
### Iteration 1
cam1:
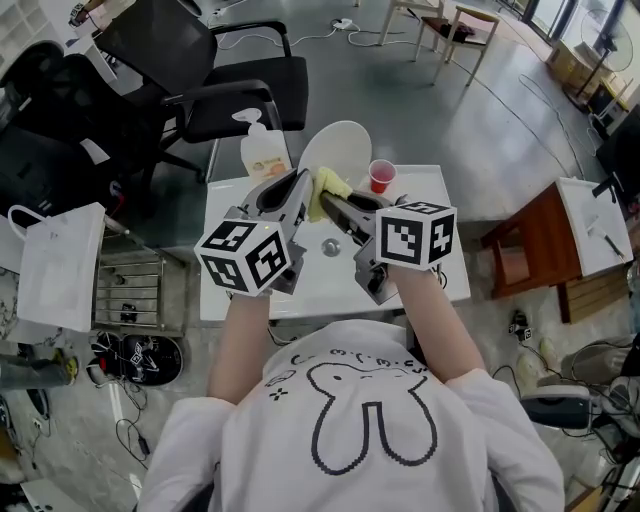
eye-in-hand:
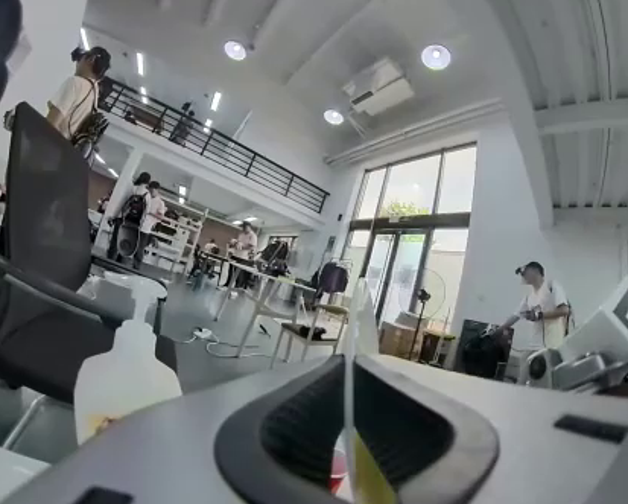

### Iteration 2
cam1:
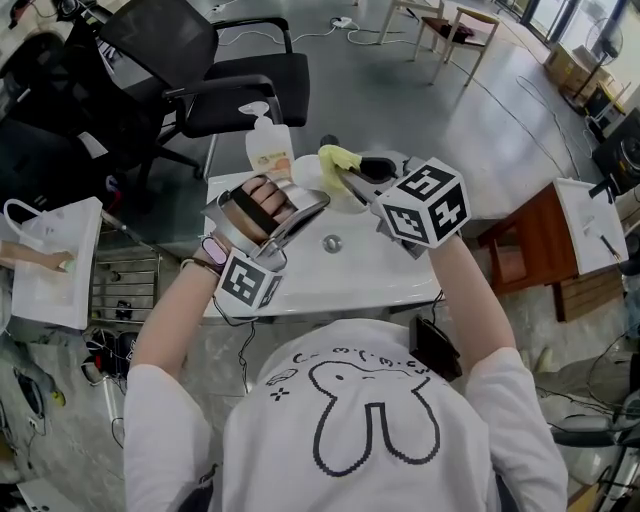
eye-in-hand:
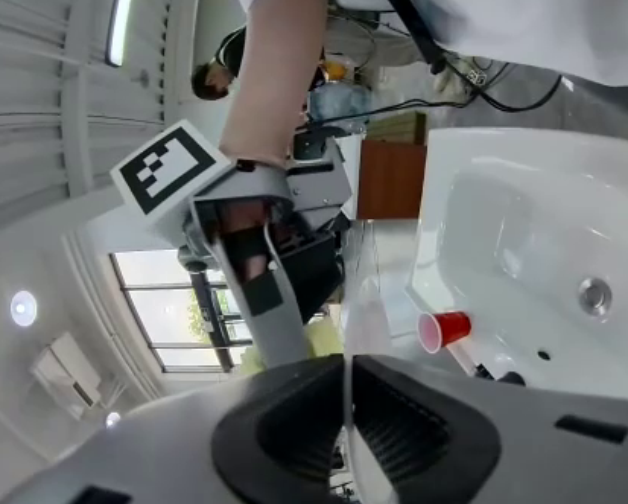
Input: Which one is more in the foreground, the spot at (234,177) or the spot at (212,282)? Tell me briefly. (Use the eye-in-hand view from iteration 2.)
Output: Pretty sure it's the spot at (234,177).
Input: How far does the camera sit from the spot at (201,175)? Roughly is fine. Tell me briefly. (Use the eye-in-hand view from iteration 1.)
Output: Around 4.9m.
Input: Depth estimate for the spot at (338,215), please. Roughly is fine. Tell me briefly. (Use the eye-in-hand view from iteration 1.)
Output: The depth is 6.3m.
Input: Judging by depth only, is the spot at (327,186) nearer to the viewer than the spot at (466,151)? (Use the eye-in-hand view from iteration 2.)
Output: Yep
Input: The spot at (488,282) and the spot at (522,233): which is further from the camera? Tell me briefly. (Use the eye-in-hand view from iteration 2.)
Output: Looks like the spot at (488,282).
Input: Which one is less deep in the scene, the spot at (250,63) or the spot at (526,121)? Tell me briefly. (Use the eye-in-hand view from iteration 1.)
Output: The spot at (526,121) is the nearer one.
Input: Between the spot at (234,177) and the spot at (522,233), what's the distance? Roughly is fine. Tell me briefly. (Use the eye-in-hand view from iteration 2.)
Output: About 0.4m apart.
